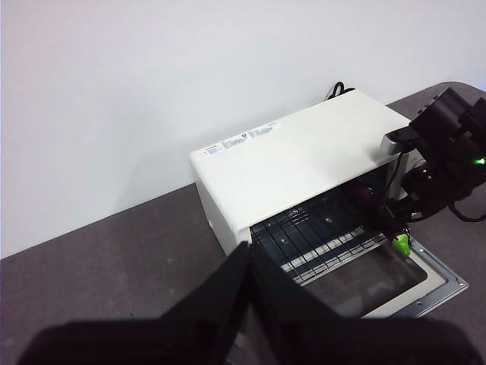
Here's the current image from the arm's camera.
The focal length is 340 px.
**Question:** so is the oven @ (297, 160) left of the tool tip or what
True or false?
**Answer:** false

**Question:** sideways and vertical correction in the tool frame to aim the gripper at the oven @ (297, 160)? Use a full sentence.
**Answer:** The sideways and vertical offset from the gripper's axis to the oven @ (297, 160) is 7.7 cm to the right and 8.7 cm down.

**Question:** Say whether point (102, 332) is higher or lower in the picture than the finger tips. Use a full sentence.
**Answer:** In the picture, point (102, 332) appears lower than the finger tips.

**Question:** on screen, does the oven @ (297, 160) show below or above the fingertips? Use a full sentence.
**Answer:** In the picture, the oven @ (297, 160) is above the fingertips.

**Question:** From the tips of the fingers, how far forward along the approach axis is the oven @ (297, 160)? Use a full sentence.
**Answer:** The oven @ (297, 160) lies ahead of the gripper tips, along the gripper axis, by 42.3 cm.

